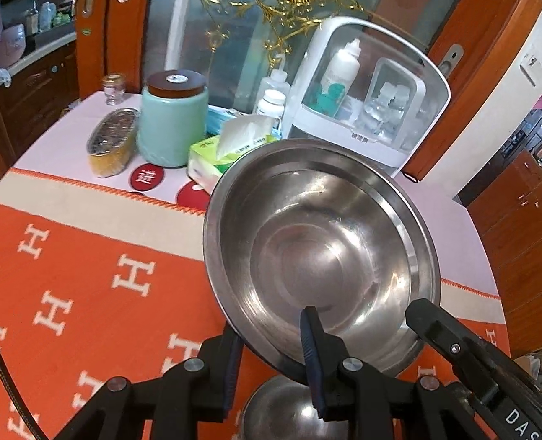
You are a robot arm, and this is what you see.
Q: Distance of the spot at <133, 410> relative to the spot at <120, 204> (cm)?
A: Roughly 33.1 centimetres.
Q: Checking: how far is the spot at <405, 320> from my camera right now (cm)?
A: Roughly 12.5 centimetres.
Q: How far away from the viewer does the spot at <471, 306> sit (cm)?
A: Roughly 41.0 centimetres.
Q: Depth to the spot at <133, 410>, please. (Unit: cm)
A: Roughly 5.4 centimetres.
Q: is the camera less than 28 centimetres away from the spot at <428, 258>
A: Yes.
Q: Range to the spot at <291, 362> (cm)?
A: Roughly 9.6 centimetres.
